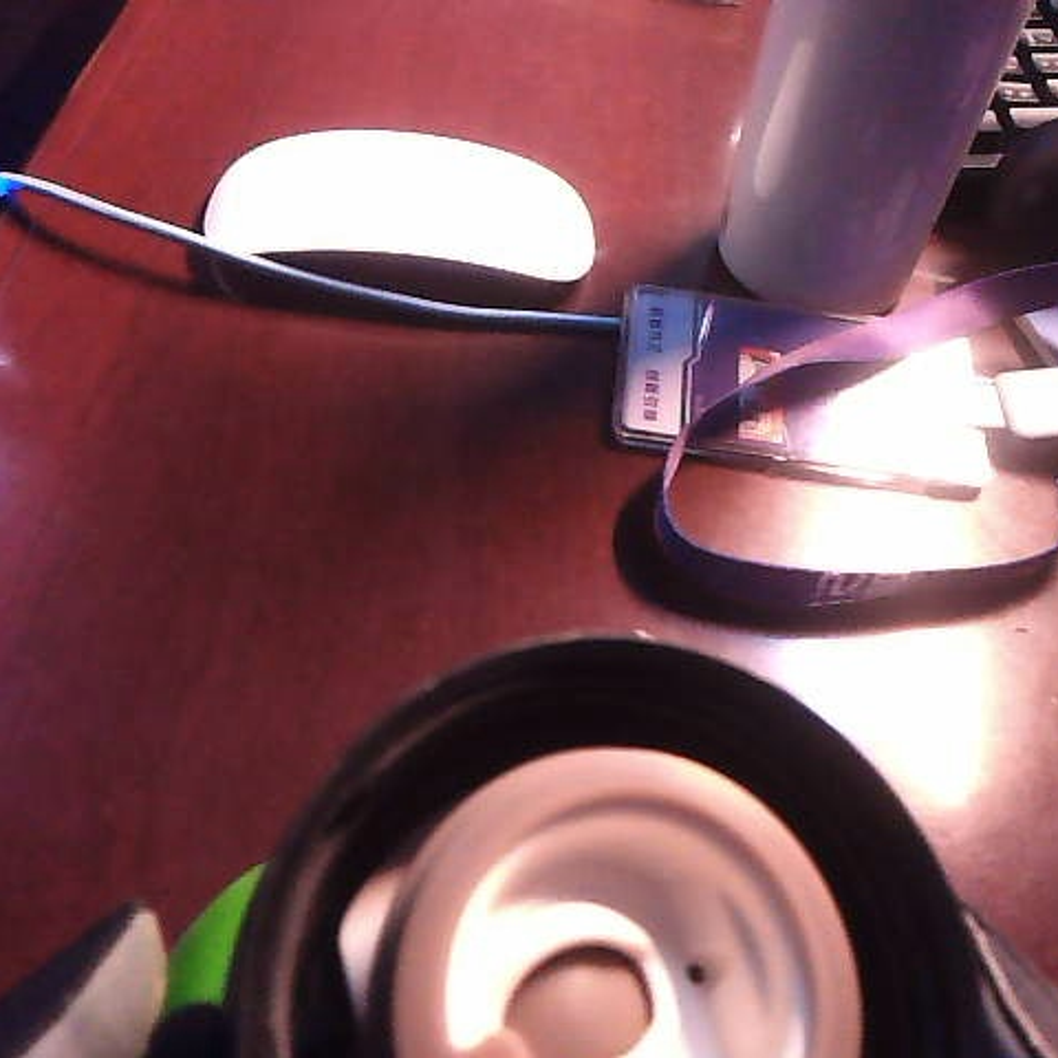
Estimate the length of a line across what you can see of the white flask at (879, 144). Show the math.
Real size ≈ 6.3 cm
Endpoints: (745, 113), (959, 164)
Size in the image = sqrt((959 - 745)^2 + (164 - 113)^2) = 220 px
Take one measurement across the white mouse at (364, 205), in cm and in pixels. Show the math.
Real size ≈ 11.3 cm
Endpoints: (208, 204), (587, 208)
Size in the image = sqrt((587 - 208)^2 + (208 - 204)^2) = 379 px
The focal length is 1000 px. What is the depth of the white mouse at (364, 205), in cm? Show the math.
Distance from the camera = focal length * real size / size in the image = 1000 * 11.3 / 379 = 29.8 cm
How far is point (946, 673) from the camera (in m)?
0.240
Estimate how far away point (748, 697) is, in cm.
9.9
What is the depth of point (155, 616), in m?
0.219
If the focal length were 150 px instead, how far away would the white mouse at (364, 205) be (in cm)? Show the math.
Distance from the camera = focal length * real size / size in the image = 150 * 11.3 / 379 = 4.5 cm
